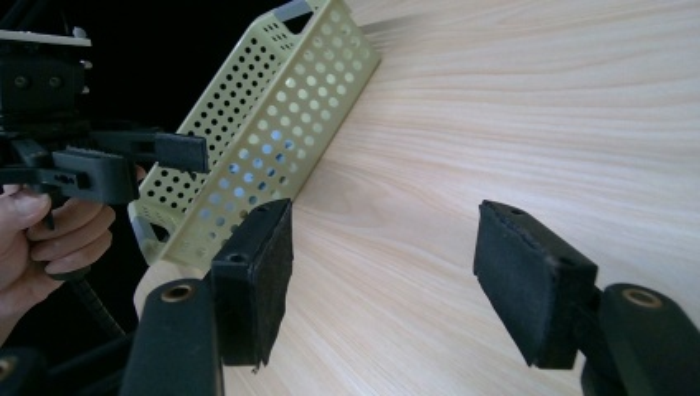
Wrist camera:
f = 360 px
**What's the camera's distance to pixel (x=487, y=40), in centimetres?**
Looks like 27.7 centimetres.

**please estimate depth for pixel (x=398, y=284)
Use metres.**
Depth: 0.222 metres.

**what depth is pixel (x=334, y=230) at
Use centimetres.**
Approximately 28.9 centimetres.

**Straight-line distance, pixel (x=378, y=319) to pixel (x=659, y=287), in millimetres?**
Looks like 136 millimetres.

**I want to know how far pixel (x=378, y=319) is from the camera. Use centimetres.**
Estimated at 21.9 centimetres.

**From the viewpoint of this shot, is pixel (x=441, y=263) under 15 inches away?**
yes

